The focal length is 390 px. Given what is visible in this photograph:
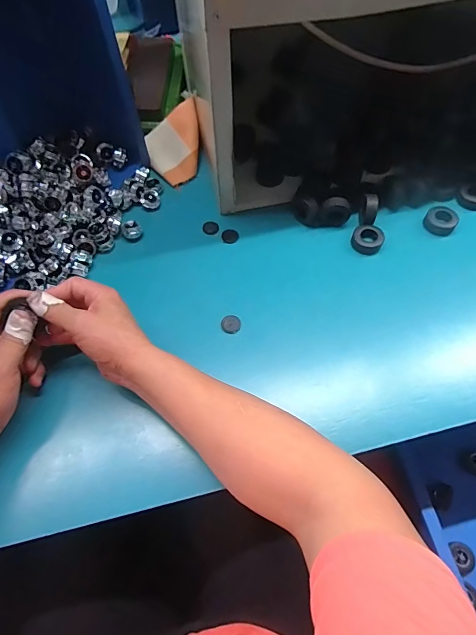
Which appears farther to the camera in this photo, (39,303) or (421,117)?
(421,117)

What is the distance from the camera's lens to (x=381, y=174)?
0.532 metres

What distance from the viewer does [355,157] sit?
1.740 ft

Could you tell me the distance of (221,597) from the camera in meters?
0.452

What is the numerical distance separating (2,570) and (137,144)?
0.564 metres

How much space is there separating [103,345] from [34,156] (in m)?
0.311

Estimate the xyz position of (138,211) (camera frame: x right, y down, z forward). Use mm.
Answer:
(-135, -143, 527)

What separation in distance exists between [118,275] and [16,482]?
0.253 metres

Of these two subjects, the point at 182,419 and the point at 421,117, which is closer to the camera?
the point at 182,419

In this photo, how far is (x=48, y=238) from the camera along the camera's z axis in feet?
1.521

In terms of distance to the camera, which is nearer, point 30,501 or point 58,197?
point 30,501

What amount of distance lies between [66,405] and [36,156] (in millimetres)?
320

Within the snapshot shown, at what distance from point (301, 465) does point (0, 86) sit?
1.779 feet

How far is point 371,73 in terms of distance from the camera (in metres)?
0.505

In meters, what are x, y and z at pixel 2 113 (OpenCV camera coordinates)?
(-0.294, -0.253, 0.485)

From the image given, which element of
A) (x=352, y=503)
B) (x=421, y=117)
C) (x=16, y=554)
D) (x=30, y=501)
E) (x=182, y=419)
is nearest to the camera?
(x=352, y=503)

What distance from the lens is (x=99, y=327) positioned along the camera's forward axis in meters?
0.342

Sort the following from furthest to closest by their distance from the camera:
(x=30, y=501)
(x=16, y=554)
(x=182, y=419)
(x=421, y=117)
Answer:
1. (x=421, y=117)
2. (x=16, y=554)
3. (x=30, y=501)
4. (x=182, y=419)

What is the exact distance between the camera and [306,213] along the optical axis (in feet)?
1.635

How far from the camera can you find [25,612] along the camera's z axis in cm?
44.9

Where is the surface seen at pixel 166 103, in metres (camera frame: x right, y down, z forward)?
(-0.107, -0.317, 0.581)

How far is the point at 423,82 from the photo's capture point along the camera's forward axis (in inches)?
19.93

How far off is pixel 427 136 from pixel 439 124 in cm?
1.9
